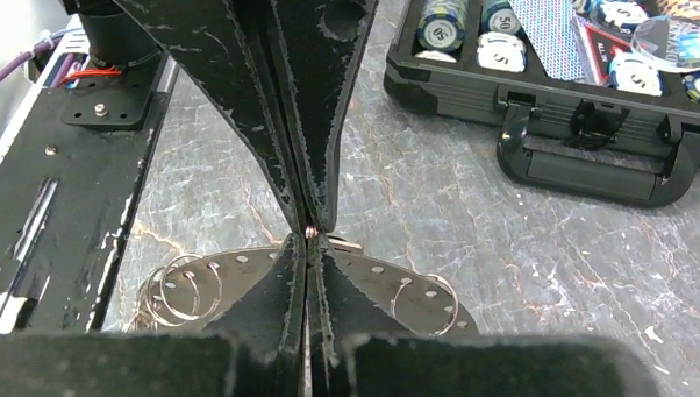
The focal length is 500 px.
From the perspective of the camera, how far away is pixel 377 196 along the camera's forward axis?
0.388 meters

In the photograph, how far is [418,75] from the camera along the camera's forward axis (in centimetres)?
39.7

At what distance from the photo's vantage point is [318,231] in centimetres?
14.4

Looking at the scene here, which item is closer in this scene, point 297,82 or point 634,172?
point 297,82

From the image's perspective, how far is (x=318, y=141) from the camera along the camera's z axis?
11.3 cm

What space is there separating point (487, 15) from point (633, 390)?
454 millimetres

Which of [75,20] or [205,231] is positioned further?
[75,20]

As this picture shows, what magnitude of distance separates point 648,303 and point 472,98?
0.188 m

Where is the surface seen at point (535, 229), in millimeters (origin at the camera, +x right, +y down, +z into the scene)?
(134, 23, 377)

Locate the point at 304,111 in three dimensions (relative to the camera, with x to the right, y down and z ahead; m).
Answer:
(-0.010, -0.018, 0.105)

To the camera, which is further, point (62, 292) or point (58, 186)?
point (58, 186)

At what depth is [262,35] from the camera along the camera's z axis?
9.0cm

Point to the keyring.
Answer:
(409, 295)

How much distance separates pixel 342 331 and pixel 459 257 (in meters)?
0.291

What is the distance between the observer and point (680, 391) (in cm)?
31.1

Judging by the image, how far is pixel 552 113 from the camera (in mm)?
395

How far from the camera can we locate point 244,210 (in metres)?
0.373

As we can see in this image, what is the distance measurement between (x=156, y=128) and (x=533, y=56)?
32.0 cm
